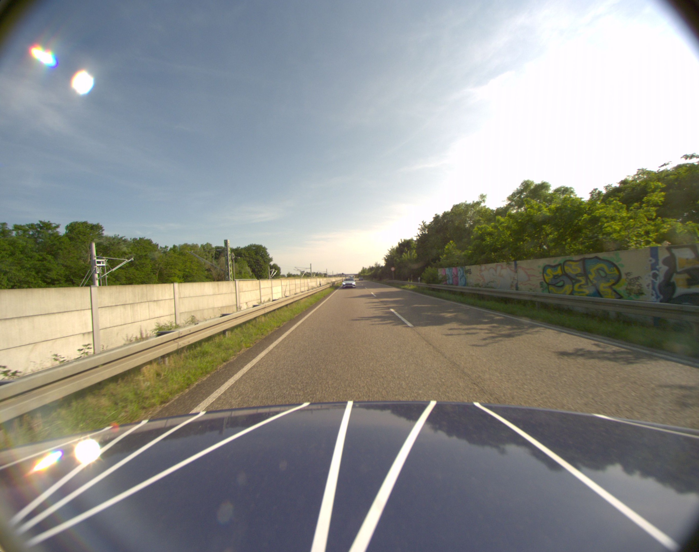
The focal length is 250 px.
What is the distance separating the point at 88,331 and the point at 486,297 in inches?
731

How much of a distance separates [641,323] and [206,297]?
22.2 m

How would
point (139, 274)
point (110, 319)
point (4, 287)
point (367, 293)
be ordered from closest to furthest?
point (110, 319), point (367, 293), point (4, 287), point (139, 274)

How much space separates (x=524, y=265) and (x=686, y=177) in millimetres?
15253

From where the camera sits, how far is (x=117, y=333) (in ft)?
39.6

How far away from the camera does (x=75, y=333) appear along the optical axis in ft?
33.6

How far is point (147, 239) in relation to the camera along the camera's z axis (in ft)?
258

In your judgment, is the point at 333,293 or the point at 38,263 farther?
the point at 38,263

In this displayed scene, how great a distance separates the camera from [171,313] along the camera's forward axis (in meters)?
15.7

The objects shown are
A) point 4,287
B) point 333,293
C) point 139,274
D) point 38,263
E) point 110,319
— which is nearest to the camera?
point 110,319

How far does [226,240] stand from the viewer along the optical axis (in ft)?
76.7

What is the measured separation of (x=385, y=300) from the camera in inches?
591

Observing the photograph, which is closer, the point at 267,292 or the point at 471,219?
the point at 267,292

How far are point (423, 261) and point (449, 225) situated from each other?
978cm

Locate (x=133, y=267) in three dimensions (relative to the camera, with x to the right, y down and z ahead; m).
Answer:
(-44.65, -2.27, 50.39)

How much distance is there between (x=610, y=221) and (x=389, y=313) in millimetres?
8183

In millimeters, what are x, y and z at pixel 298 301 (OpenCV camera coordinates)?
(-2811, 1228, 13091)

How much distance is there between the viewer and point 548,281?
36.0 feet

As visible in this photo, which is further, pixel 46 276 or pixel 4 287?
pixel 46 276

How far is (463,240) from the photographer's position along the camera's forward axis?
1780 inches

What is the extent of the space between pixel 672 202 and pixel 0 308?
31.0m

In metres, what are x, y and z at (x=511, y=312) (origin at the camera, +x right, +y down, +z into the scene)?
(5.81, 1.20, 8.85)

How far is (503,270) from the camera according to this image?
46.5 feet
